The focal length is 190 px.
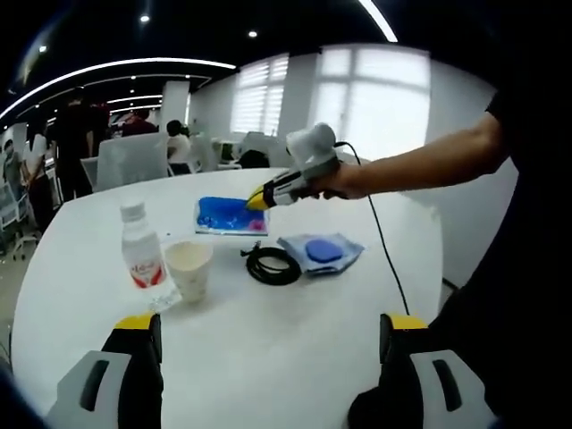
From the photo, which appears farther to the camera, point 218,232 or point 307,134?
point 218,232

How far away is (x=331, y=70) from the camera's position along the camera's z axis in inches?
82.86

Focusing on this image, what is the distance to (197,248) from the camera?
0.28m

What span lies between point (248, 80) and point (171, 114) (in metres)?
2.73

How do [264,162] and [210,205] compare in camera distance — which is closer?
[210,205]

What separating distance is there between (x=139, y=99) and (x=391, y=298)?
23.290ft

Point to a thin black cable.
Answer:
(383, 242)

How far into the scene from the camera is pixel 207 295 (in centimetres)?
29.8

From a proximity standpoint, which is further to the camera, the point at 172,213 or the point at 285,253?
the point at 172,213

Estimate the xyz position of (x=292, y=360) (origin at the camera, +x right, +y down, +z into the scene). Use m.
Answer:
(0.017, 0.187, 0.214)

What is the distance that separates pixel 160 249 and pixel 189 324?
0.13 meters

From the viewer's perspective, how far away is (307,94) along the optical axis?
2541 mm

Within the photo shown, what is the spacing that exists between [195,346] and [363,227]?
0.56m

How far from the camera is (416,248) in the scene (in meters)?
0.51

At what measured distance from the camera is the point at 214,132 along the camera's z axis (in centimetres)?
478.0

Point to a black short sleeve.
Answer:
(516, 114)

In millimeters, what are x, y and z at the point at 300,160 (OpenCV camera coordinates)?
(32, -102, 287)

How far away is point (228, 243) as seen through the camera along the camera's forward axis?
433 mm

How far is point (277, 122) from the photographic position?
10.357 feet
